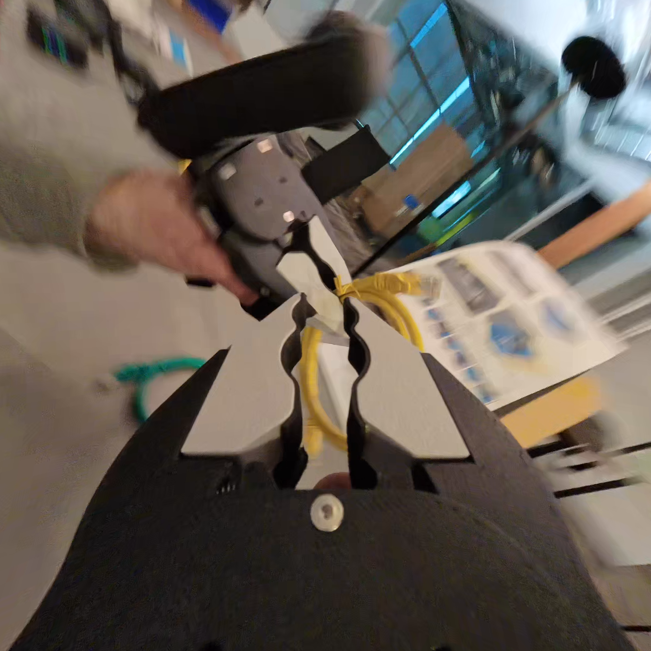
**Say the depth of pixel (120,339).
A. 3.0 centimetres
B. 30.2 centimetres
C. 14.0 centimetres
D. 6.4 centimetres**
B

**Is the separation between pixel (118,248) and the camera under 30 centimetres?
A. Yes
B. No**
A

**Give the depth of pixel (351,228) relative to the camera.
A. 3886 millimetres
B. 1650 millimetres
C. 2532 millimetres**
A

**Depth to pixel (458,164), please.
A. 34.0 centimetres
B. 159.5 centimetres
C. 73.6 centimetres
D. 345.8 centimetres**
D

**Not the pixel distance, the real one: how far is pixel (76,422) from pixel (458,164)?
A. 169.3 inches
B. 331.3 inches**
A

